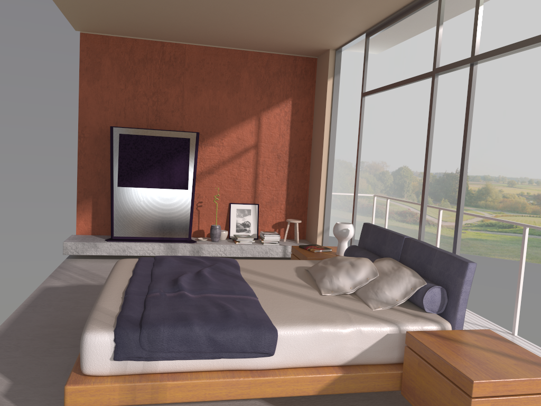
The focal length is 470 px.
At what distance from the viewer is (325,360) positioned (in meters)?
2.77

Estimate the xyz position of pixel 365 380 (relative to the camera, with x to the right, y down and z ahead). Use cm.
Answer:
(56, 105, 276)

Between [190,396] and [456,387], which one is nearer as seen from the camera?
[456,387]

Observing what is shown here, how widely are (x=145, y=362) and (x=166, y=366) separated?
0.37ft

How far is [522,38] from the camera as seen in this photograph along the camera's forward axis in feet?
66.7

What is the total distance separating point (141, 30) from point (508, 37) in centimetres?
1938

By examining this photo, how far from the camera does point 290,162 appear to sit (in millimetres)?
7406

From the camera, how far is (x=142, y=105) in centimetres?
685

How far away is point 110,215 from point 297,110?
3.25 meters

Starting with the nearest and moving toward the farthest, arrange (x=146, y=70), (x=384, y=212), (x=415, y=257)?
(x=415, y=257)
(x=146, y=70)
(x=384, y=212)

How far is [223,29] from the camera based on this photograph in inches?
239

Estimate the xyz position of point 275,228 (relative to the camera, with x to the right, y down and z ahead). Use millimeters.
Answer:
(80, 408, 7465)

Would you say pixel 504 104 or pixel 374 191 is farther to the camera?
pixel 374 191

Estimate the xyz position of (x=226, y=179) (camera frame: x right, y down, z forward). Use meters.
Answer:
(-0.67, -0.36, 7.22)

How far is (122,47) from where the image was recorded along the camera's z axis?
6.71 meters

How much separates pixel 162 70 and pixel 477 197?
1846 centimetres

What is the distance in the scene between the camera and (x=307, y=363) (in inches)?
108

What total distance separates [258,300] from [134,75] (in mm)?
4772

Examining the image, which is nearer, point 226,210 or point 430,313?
point 430,313

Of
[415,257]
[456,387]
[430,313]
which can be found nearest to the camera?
[456,387]

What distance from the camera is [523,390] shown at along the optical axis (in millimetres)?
2208

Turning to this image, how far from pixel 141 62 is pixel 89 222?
8.04 ft

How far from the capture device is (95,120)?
22.1ft
